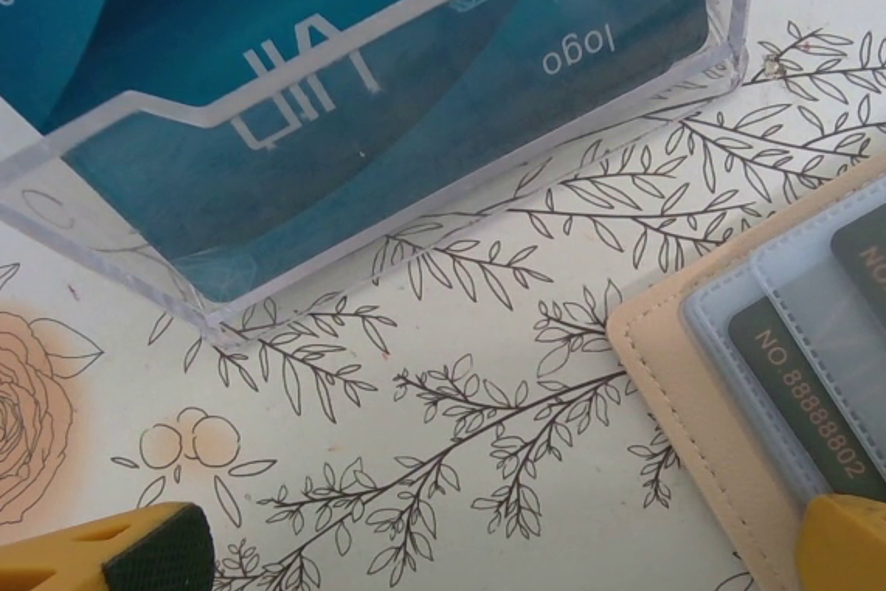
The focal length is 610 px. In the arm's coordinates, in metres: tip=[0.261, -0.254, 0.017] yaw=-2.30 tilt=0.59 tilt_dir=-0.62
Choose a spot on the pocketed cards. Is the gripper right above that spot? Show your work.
Pocketed cards: at (807, 396)
Going straight down, the gripper lands at: (507, 517)
Error right in the image ~ 0.048 m
Error up in the image ~ 0.020 m
Image right, in the arm's axes = (cos(yaw), sin(yaw)) = (cos(-2.30), sin(-2.30)) = (-0.666, -0.746)
Image up, in the arm's axes = (-sin(yaw), cos(yaw)) = (0.746, -0.666)
Move = error right * image right + error up * image up = 0.048 * (-0.666, -0.746) + 0.020 * (0.746, -0.666) = (-0.017, -0.049) m
Goal = tip + move = (0.261, -0.254) + (-0.017, -0.049) = (0.244, -0.303) m
Distance to move = sqrt((-0.017)**2 + (-0.049)**2) = 0.052 m
Lined up (within 0.02 m)? 0.052 >= 0.02, so no
